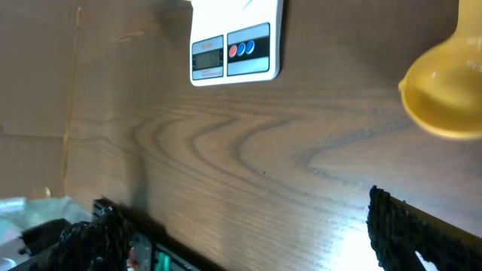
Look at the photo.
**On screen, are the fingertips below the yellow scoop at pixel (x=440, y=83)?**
Yes

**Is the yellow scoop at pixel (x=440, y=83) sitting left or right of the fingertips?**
right

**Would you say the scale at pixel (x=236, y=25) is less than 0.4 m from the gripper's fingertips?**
Yes

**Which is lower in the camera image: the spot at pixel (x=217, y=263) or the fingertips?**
The spot at pixel (x=217, y=263)

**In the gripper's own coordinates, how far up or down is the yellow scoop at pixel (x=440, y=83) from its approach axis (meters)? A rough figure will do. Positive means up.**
0.03

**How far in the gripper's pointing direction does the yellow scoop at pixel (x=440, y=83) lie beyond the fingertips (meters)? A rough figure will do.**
0.10

